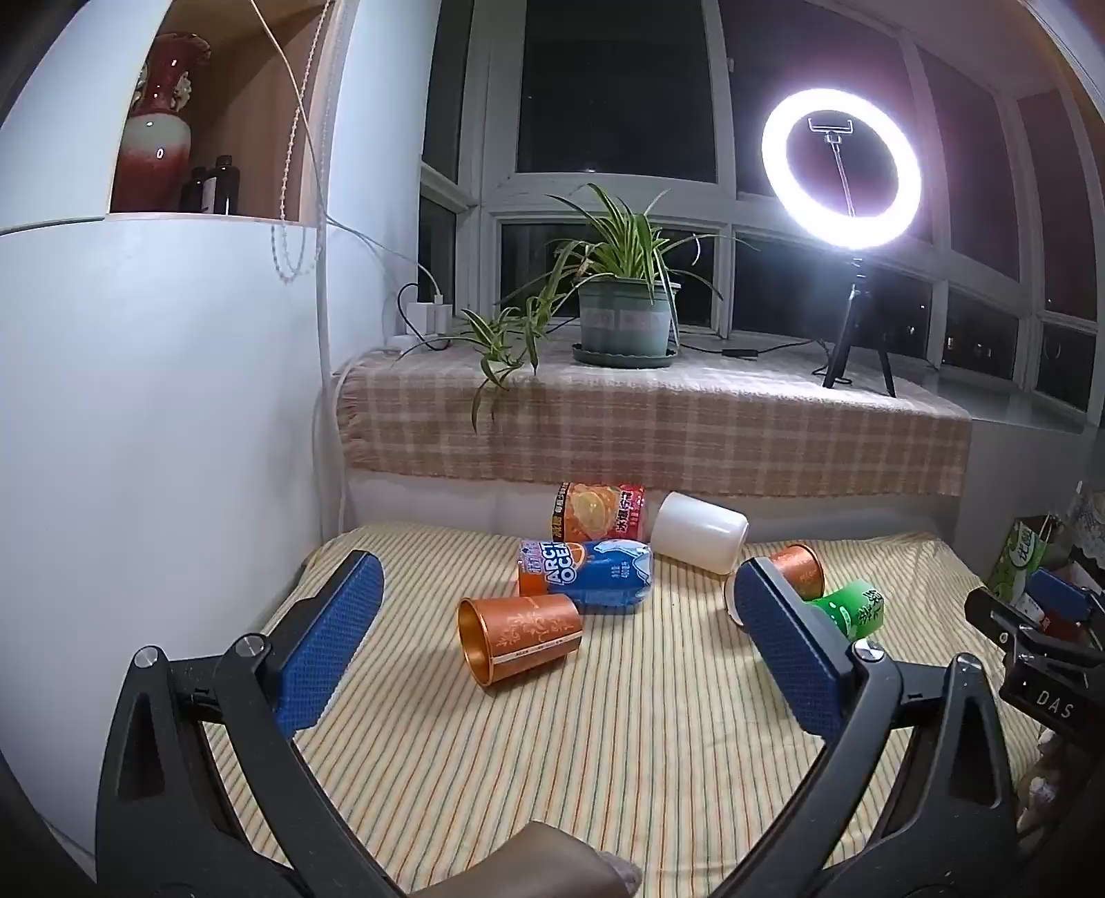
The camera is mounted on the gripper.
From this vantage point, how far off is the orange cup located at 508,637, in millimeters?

277 millimeters

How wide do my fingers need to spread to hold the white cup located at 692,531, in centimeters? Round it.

7 centimeters

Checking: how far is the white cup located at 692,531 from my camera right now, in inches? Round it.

17 inches

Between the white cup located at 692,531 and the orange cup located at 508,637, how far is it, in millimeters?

234 millimeters

